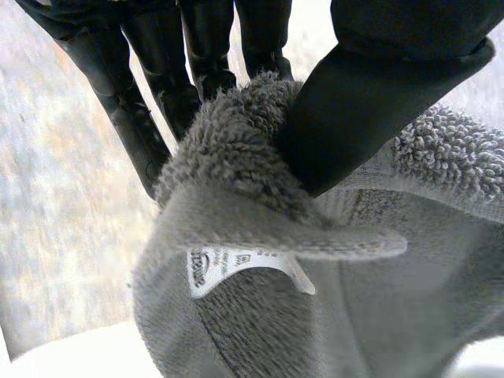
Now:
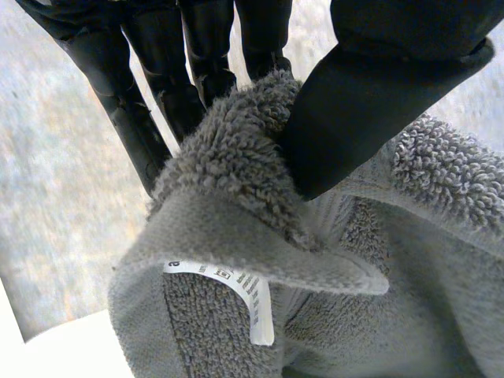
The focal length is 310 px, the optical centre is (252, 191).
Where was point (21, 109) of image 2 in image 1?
[26, 131]
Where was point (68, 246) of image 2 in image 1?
[61, 267]
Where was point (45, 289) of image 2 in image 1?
[35, 308]
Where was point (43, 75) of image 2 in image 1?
[50, 101]
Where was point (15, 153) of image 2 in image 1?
[17, 173]
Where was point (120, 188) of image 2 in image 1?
[116, 212]
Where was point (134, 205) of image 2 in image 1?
[128, 228]
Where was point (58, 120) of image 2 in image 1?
[62, 143]
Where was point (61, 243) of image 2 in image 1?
[54, 264]
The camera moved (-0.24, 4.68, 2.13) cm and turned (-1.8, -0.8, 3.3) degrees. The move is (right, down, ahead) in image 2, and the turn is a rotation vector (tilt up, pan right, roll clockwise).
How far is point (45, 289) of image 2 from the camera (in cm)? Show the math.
Match in image 1: (35, 308)
Lens distortion: small
With the camera's turn undone = (35, 308) rotated by (1.8, 0.8, -3.3) degrees = (51, 308)
Parallax in y = 308 - 289 = 19 px
Pixels from centre = 308 - 191 = 117 px
Depth = (focal length * move down - pixels from centre * move ahead) / parallax = (310 * 4.68 - 117 * 2.13) / 19 = (1450.8 - 249.21) / 19 = 1201.59 / 19 = 63.2 cm
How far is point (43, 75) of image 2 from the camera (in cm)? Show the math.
Match in image 1: (50, 101)
Lens distortion: small
With the camera's turn undone = (50, 101) rotated by (1.8, 0.8, -3.3) degrees = (49, 103)
Parallax in y = 103 - 75 = 28 px
Pixels from centre = 103 - 191 = -88 px
Depth = (focal length * move down - pixels from centre * move ahead) / parallax = (310 * 4.68 - (-88) * 2.13) / 28 = (1450.8 - (-187.44)) / 28 = 1638.24 / 28 = 58.5 cm
